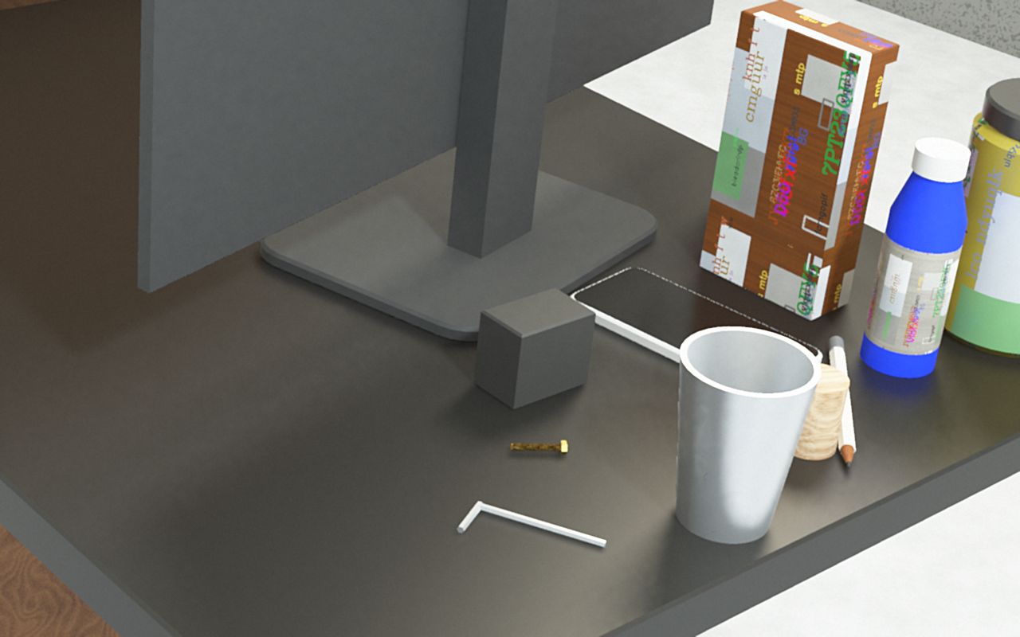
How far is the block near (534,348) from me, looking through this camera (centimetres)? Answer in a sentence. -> The block near (534,348) appears at a camera distance of 105.9 cm.
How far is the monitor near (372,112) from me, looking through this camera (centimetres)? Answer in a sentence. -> The monitor near (372,112) appears at a camera distance of 110.0 cm.
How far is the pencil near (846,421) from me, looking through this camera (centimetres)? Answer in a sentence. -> The pencil near (846,421) appears at a camera distance of 107.9 cm.
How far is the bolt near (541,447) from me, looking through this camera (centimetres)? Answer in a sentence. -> The bolt near (541,447) appears at a camera distance of 103.3 cm.
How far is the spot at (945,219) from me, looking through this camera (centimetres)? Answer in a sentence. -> The spot at (945,219) appears at a camera distance of 110.2 cm.
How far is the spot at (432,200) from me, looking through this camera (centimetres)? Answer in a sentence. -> The spot at (432,200) appears at a camera distance of 127.0 cm.
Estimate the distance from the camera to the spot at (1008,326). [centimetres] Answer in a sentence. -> In camera coordinates, the spot at (1008,326) has a depth of 116.5 cm.
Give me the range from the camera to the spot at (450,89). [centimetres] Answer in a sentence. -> The spot at (450,89) has a depth from the camera of 116.0 cm.
